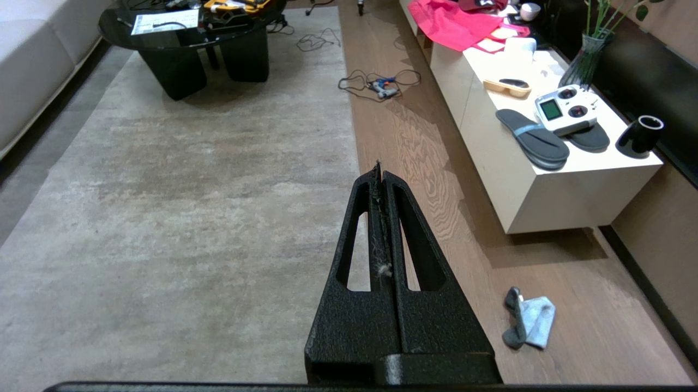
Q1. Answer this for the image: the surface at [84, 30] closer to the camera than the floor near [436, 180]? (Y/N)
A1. N.

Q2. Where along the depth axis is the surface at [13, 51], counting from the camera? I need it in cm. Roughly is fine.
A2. Roughly 161 centimetres from the viewpoint.

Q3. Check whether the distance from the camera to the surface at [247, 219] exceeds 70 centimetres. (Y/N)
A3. Y.

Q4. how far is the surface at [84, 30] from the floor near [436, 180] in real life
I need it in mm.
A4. 2205 millimetres or so.

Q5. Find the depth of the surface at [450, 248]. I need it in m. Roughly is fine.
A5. About 1.30 metres.

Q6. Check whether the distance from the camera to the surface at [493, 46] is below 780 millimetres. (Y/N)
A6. N.

